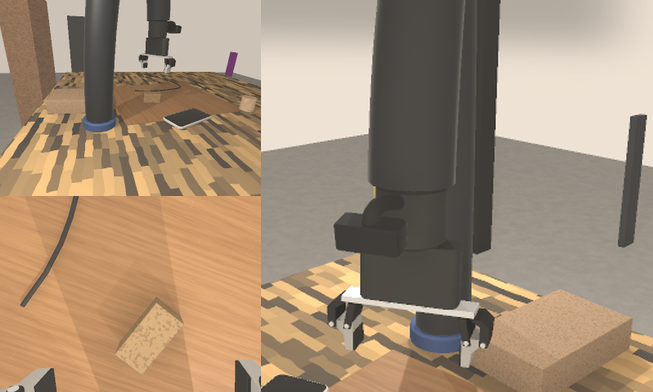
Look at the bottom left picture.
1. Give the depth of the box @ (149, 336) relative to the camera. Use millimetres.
219
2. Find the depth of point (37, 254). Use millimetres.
256
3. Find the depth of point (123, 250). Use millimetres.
246
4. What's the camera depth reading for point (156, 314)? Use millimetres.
216
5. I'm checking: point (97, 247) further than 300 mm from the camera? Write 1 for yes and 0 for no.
0
